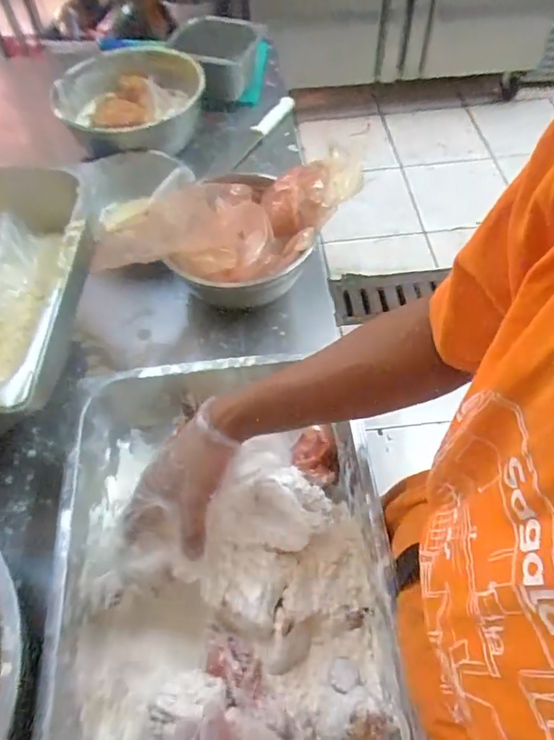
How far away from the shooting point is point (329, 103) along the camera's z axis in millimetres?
2355

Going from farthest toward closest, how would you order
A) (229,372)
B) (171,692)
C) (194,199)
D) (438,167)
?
(438,167) → (194,199) → (229,372) → (171,692)

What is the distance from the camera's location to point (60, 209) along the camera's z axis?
0.636m

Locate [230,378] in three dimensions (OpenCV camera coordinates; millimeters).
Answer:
(-58, 11, 644)

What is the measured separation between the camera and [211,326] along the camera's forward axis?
78.4 cm

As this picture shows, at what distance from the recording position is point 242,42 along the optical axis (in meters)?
1.214

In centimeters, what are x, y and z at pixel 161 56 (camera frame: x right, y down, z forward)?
(-23.0, -62.4, 103.2)

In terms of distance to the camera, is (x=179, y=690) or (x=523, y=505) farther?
(x=179, y=690)

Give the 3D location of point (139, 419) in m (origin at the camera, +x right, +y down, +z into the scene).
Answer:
(-0.178, 0.064, 0.671)

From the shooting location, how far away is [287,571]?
51.4 cm

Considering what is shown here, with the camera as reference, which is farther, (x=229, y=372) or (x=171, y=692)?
(x=229, y=372)

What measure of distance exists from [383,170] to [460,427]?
7.080ft

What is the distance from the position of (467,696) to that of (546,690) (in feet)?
0.194

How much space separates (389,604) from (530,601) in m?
0.278

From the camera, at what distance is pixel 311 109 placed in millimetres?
2339

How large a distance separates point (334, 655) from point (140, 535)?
0.226 meters

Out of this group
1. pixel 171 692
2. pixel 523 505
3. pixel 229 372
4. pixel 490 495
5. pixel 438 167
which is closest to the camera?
pixel 523 505

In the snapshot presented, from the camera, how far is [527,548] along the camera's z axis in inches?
9.42

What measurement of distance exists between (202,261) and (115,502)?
1.074ft

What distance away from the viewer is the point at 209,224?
712 mm

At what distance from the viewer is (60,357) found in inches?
30.03

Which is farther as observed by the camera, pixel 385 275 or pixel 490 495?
pixel 385 275

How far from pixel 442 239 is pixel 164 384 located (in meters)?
1.651
